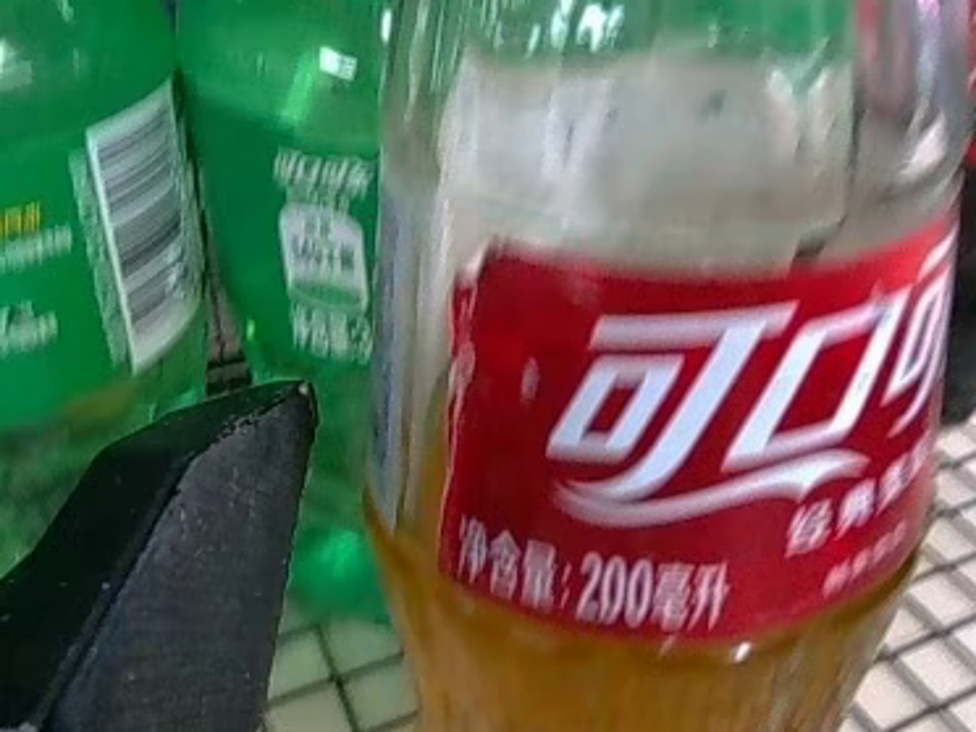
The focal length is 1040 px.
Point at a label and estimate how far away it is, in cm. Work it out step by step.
Position in the image: (696, 457)
Edges: (452, 428), (935, 428)
Apparent size = 935 - 452 = 483 px
Physical size: about 4.1 cm
Depth = focal length * physical size / apparent size = 1040 * 4.1 / 483 = 8.8 cm
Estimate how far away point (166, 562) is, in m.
0.07
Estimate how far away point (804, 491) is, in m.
0.08
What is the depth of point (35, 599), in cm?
6.2
